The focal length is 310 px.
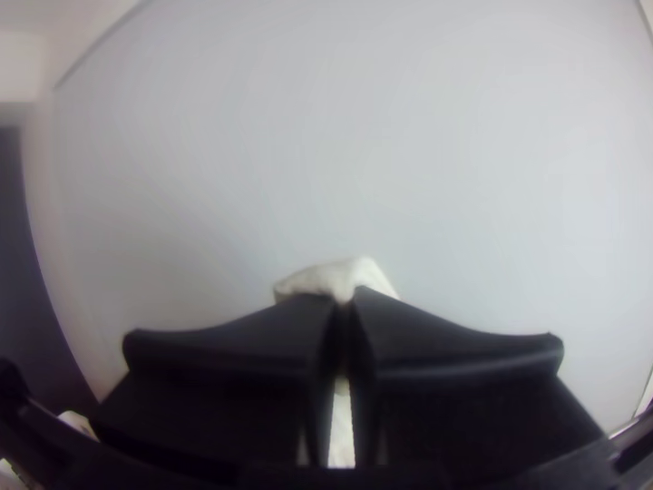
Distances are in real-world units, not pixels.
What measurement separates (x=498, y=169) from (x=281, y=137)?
0.387 meters

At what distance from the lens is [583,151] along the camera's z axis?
1.294 ft

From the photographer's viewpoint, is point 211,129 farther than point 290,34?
Yes

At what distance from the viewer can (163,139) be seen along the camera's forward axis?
620mm

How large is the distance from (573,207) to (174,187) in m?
0.822

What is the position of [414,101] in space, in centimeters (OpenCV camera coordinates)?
(14.3, -23.5, 46.0)

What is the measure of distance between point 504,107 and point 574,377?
2.048 feet

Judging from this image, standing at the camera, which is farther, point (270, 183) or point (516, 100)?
point (270, 183)

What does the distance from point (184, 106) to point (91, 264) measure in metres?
0.680

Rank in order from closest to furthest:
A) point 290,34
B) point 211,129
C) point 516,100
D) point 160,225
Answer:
point 516,100 < point 290,34 < point 211,129 < point 160,225

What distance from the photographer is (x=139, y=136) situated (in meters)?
0.643

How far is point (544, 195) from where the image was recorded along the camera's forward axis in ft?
1.443

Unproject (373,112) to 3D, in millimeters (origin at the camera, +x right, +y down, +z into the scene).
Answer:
(77, -220, 484)

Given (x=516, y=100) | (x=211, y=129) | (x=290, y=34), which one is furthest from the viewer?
(x=211, y=129)

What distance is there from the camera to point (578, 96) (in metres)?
0.368

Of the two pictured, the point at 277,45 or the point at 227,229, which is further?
the point at 227,229

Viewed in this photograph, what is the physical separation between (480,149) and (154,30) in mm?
797

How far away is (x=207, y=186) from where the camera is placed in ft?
2.016

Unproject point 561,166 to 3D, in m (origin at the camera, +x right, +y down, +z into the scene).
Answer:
(0.409, -0.125, 0.416)

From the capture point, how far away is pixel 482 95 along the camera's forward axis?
424 mm

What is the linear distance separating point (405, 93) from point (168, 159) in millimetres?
529

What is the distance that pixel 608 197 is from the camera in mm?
399

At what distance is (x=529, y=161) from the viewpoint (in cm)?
43.3
